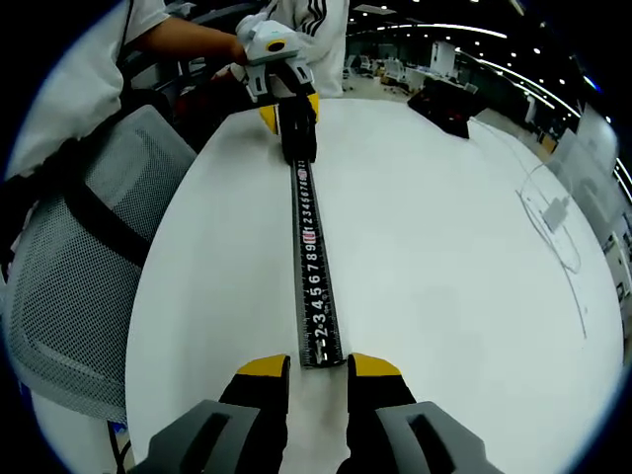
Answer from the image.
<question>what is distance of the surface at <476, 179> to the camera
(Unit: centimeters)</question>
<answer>25.0 cm</answer>
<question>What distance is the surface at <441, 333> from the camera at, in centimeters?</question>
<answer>13.6 cm</answer>
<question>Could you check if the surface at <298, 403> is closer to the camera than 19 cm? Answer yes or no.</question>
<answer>yes</answer>
